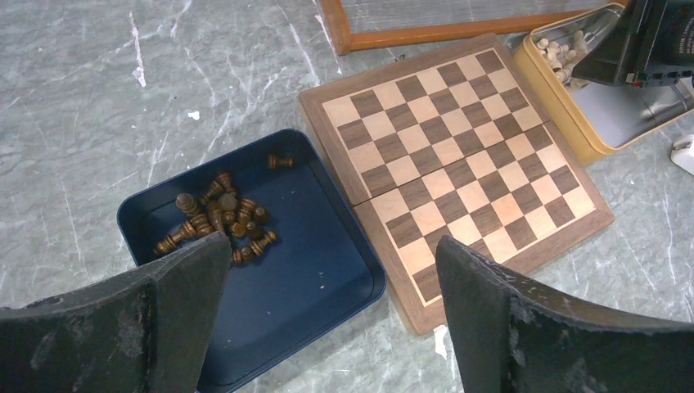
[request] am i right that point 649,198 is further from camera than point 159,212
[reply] yep
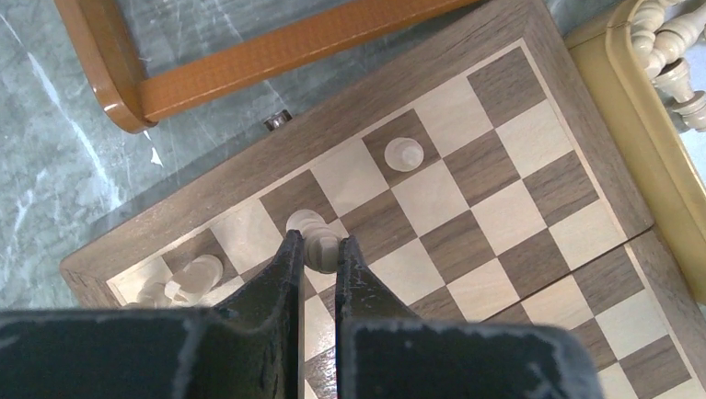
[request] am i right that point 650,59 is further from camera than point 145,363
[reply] yep
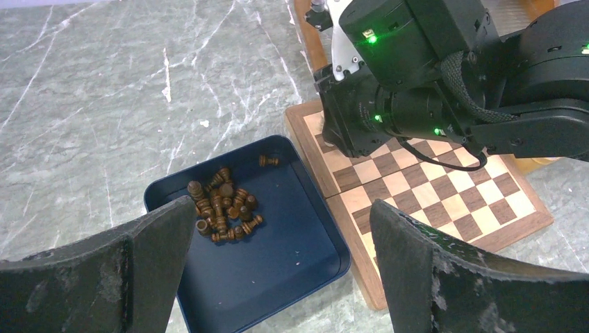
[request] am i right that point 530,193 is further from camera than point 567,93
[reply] yep
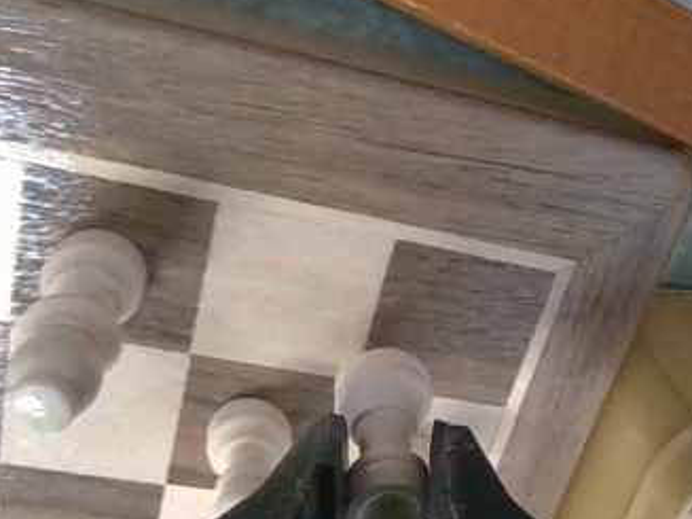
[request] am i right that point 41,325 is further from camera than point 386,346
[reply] nope
